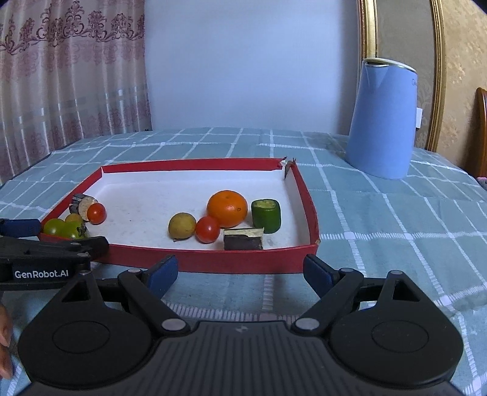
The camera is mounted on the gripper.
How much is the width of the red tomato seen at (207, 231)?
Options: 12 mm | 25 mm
25 mm

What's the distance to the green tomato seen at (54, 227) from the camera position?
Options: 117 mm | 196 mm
196 mm

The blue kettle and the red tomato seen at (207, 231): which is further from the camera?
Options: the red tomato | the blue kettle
the blue kettle

